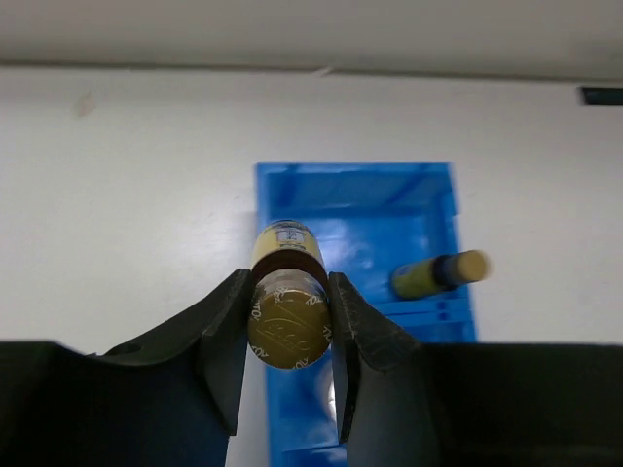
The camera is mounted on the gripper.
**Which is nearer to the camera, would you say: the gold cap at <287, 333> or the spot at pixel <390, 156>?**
gold cap at <287, 333>

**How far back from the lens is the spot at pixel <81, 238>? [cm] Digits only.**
43.5

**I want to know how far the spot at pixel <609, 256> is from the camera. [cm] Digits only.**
53.0

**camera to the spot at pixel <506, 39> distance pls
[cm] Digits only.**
50.5

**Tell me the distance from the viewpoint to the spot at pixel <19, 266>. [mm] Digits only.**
419

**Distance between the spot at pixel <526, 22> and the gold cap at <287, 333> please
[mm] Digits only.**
552

